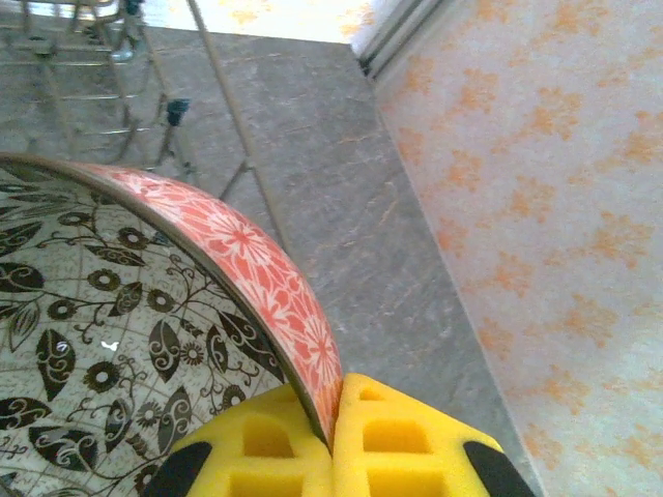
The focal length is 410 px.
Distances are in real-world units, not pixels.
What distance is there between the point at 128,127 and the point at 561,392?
0.532m

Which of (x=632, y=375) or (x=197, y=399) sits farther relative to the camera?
(x=632, y=375)

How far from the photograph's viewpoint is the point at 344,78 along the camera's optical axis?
505mm

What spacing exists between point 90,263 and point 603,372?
490mm

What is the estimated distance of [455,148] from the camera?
511 millimetres

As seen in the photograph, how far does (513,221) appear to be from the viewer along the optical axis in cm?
47.1

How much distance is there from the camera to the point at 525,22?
1.351 ft

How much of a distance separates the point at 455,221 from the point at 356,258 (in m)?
0.185

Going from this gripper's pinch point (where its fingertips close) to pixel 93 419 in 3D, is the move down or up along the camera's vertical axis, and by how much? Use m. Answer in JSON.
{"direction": "down", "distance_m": 0.021}

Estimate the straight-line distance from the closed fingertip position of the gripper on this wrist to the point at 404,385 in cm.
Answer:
32.9

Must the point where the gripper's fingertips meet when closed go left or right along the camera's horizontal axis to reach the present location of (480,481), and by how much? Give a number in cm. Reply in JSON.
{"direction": "right", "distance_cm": 1.9}

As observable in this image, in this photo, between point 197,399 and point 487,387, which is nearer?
point 197,399

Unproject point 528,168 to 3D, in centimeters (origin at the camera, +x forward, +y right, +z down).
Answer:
(44.4, 21.3, -8.5)

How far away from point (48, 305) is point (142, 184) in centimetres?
7.8

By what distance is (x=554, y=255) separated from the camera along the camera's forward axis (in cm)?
44.1

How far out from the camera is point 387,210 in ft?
1.529

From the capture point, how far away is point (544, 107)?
1.367ft

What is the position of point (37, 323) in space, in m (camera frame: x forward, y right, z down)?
(0.121, -0.090, 0.024)

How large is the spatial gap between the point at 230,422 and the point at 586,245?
44.2 cm

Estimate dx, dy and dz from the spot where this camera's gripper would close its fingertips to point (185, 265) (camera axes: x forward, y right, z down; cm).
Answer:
(2.8, -4.5, -2.9)

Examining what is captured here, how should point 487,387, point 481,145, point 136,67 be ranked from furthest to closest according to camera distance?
1. point 481,145
2. point 487,387
3. point 136,67

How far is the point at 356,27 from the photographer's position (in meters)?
0.508

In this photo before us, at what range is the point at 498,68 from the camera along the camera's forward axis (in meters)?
0.445

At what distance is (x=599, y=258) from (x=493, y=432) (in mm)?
214

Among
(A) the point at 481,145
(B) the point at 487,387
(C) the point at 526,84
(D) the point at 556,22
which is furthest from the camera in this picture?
(A) the point at 481,145

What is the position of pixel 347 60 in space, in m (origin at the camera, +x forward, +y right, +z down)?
(0.519, 0.015, -0.238)

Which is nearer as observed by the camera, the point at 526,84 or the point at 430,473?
the point at 430,473
